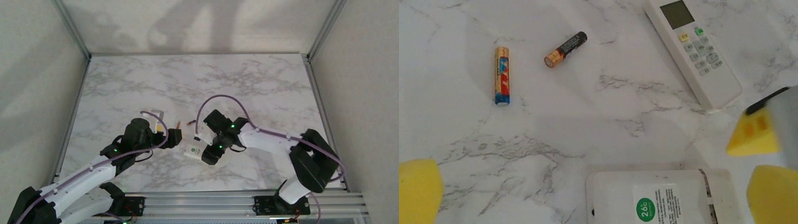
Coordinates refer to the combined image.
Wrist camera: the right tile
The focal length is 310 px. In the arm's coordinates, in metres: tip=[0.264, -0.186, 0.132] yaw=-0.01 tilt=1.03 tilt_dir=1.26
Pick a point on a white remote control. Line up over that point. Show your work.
White remote control: pixel (664, 210)
Going straight down, the gripper lands at: (512, 202)
Error right in the image ≈ 0.104 m
Error up in the image ≈ -0.002 m
Image right, in the arm's axes = (cos(yaw), sin(yaw)) = (cos(-0.01), sin(-0.01)) = (1.000, -0.010)
Image up, in the arm's axes = (-sin(yaw), cos(yaw)) = (0.010, 1.000)
Move = error right × image right + error up × image up = 0.104 × (1.000, -0.010) + (-0.002) × (0.010, 1.000) = (0.104, -0.003) m
New position = tip + move = (0.264, -0.186) + (0.104, -0.003) = (0.368, -0.189) m
Length of the move = √(0.104² + (-0.003)²) = 0.104 m
Lined up before moving (within 0.02 m)? 0.104 ≥ 0.02, so no
